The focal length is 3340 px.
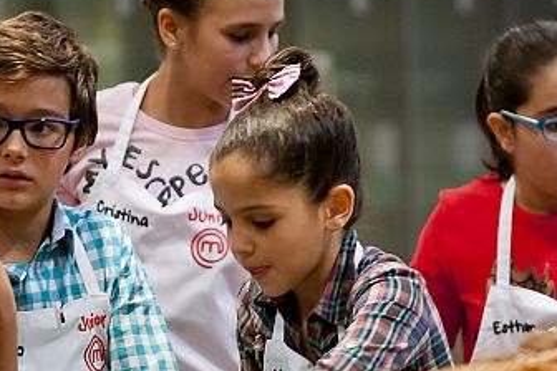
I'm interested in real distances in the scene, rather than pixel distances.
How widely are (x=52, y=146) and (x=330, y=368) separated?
982 millimetres

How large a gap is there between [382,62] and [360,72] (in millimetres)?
117

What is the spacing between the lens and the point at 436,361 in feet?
15.5

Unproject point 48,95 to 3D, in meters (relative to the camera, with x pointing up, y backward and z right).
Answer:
(0.14, -5.20, -0.36)

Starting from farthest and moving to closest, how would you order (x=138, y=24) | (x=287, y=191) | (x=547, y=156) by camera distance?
(x=138, y=24) > (x=547, y=156) > (x=287, y=191)

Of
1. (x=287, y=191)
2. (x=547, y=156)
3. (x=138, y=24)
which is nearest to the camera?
(x=287, y=191)

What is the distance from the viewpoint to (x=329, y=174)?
4807 millimetres

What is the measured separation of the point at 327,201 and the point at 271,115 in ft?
0.50

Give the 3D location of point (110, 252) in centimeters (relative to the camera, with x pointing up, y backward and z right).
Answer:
(-11, -539, -27)

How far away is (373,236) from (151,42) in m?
1.31

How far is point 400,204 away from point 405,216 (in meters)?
0.05

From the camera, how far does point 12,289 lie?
495 cm

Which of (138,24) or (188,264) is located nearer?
(188,264)

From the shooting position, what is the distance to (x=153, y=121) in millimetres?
6352

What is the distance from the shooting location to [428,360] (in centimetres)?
468

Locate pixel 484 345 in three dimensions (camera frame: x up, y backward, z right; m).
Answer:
(-0.29, -5.99, 0.37)

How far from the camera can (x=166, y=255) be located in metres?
6.17

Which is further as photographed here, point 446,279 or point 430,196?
point 430,196

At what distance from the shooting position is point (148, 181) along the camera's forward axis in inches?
246

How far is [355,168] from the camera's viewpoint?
4.93 meters

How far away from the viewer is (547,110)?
236 inches

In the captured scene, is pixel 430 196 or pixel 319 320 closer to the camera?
pixel 319 320

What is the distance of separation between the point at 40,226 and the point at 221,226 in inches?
35.0
